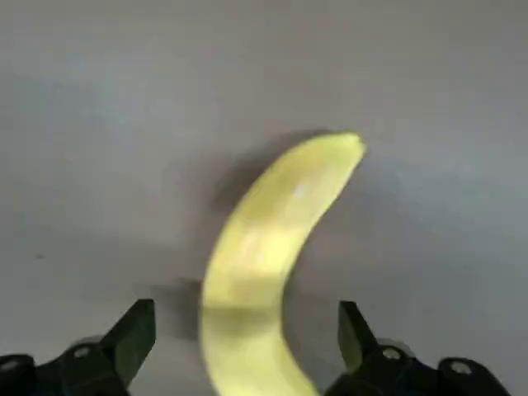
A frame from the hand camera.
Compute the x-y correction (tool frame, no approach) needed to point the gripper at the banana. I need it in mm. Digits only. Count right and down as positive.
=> [0, 33]
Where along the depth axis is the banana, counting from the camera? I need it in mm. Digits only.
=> 165
